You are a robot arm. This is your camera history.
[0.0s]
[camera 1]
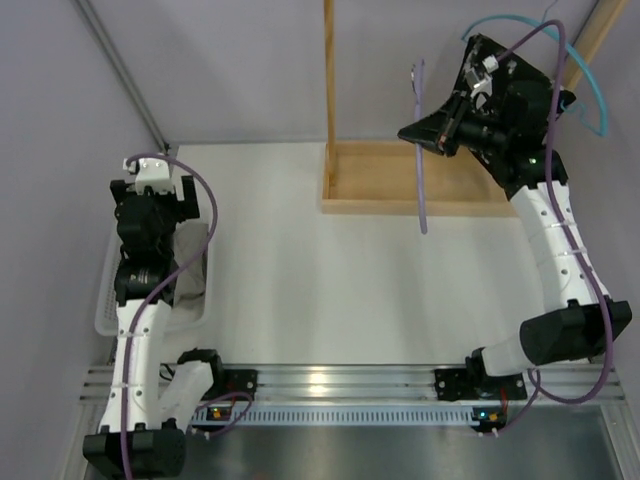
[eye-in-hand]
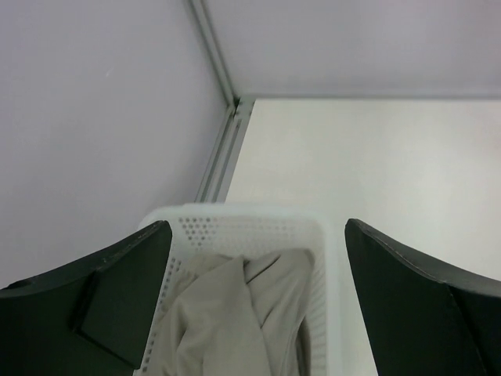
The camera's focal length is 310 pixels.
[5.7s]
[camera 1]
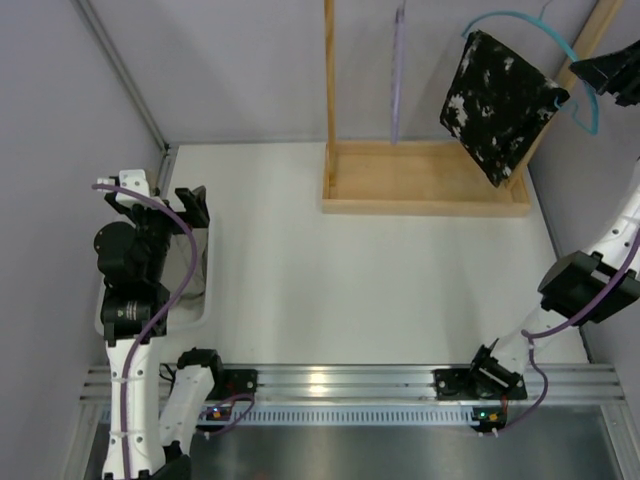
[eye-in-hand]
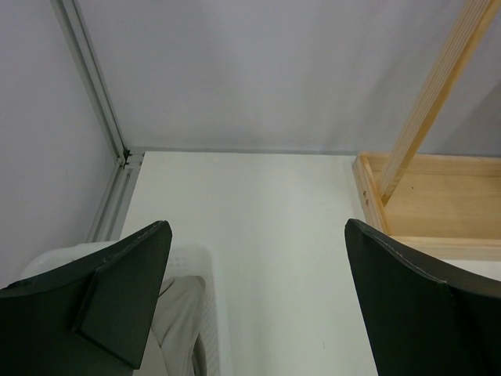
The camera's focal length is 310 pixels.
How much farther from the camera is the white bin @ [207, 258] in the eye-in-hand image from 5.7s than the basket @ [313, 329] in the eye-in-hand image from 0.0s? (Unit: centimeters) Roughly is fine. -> 9cm
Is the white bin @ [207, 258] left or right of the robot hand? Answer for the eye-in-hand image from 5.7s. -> left
